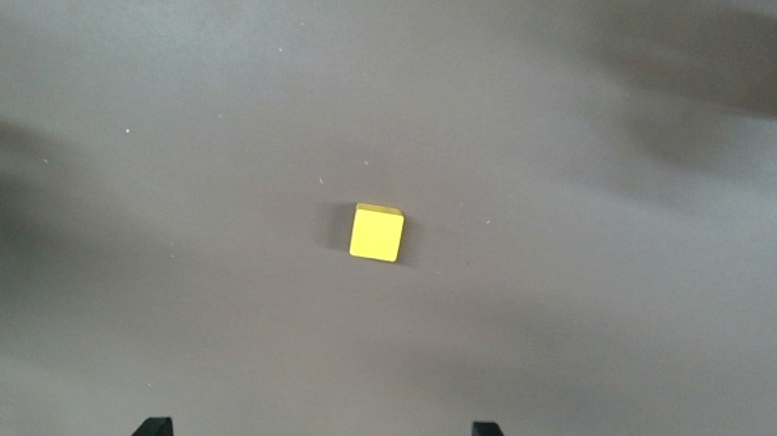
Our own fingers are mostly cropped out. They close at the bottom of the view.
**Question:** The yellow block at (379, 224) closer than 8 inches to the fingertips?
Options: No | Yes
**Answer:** No

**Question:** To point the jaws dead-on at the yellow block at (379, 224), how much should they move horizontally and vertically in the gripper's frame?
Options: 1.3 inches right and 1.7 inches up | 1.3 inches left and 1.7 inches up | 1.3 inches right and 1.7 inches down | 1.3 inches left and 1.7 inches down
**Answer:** 1.3 inches right and 1.7 inches up

